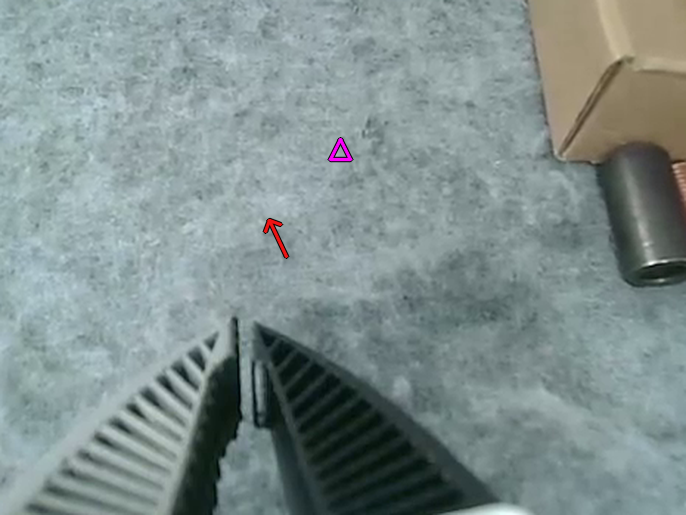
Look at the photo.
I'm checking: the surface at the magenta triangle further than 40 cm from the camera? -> No.
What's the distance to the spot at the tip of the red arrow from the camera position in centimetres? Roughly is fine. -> 18
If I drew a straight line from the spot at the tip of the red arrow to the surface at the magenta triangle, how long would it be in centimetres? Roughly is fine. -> 3
